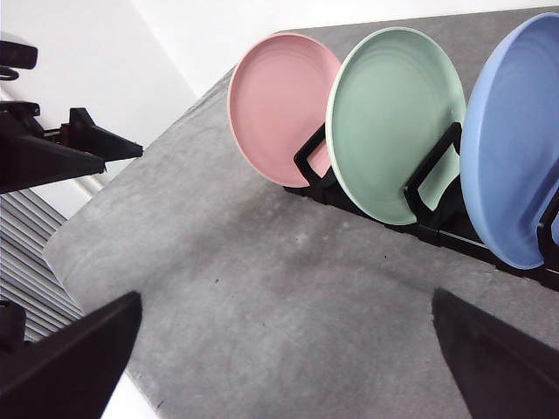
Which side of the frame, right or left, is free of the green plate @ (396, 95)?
left
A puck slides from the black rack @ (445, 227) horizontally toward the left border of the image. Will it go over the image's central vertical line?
yes
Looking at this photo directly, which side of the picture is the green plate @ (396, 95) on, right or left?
right
